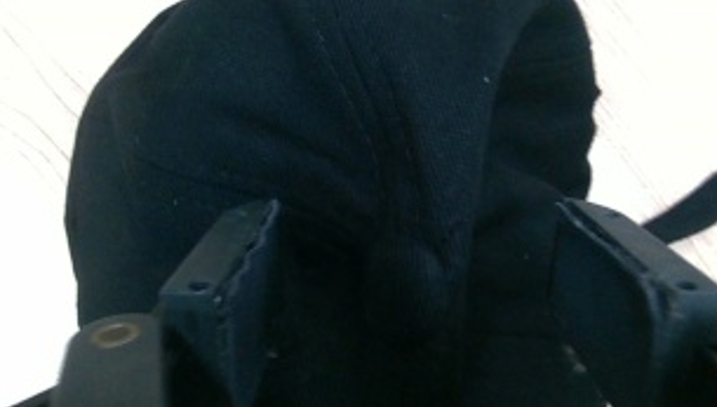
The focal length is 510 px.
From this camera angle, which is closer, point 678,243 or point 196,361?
point 196,361

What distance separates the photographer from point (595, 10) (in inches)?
7.87

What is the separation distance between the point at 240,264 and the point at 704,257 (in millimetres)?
203

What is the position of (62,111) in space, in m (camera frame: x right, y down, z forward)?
(-0.107, -0.033, 0.187)

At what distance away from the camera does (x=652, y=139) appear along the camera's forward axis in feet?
0.661

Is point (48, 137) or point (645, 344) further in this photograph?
point (48, 137)

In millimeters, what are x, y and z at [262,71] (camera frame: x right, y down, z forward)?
(-18, -25, 96)

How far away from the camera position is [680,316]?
0.215 feet

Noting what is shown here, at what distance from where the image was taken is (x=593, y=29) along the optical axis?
0.656 ft

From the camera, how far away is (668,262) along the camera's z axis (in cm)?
7.3

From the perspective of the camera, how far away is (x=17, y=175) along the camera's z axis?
185 mm

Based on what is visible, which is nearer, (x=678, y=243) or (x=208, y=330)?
(x=208, y=330)

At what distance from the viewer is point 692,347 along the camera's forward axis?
66 mm

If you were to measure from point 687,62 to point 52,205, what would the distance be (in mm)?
251

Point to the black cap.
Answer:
[349,121]

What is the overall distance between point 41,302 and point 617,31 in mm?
241

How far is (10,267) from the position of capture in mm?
185

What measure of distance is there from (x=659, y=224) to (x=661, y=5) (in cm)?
8.9
